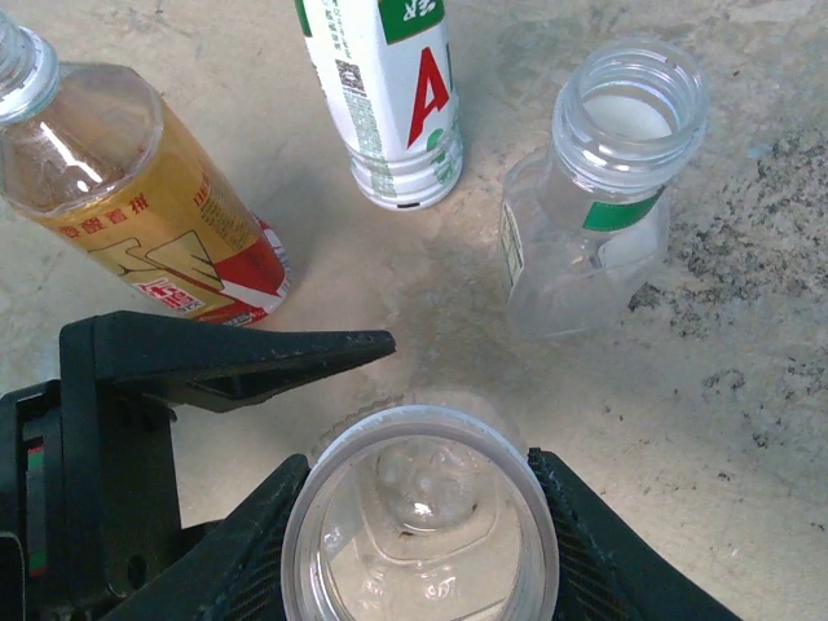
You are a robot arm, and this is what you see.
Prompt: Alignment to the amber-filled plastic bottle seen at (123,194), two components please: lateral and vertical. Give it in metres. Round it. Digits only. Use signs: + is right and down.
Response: (-0.10, -0.03)

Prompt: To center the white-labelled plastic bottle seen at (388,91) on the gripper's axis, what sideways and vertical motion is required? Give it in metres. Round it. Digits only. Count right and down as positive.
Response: (-0.01, -0.06)

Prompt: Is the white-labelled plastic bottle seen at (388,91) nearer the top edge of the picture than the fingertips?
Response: Yep.

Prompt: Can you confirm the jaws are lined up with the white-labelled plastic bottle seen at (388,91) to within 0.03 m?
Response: Nope.

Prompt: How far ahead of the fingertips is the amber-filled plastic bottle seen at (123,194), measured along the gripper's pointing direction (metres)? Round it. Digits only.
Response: 0.10

